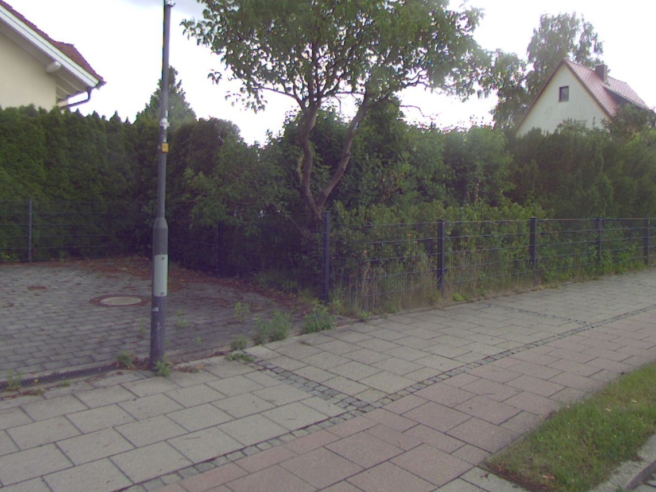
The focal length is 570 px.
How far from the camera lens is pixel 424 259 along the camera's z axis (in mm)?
8002

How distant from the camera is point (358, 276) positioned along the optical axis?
7352mm

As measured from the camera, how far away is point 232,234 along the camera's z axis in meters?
9.04

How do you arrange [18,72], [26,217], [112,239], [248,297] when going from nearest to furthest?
[248,297] < [26,217] < [112,239] < [18,72]

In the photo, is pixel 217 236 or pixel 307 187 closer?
pixel 307 187

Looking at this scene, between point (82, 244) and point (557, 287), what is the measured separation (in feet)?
27.3

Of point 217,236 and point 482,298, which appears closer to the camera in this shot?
point 482,298

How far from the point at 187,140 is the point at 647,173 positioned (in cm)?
1041

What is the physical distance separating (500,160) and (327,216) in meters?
4.13

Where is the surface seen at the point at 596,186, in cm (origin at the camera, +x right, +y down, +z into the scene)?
(579, -126, 1264)

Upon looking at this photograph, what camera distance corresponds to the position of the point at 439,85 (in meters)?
6.32

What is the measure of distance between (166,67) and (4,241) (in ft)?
21.9

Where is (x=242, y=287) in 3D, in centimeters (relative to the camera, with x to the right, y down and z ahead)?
(-121, 57, 807)

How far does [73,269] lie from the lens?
904 centimetres

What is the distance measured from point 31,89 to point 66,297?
9.69m

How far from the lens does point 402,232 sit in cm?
791

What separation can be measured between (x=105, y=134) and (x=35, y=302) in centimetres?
512

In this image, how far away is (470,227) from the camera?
360 inches

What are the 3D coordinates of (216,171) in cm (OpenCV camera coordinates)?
(-158, -100, 790)

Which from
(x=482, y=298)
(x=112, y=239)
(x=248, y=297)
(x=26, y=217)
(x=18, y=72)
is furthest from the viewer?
(x=18, y=72)

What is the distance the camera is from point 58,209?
10145 mm

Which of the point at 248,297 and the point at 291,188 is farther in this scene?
the point at 291,188

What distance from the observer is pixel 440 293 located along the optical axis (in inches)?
303
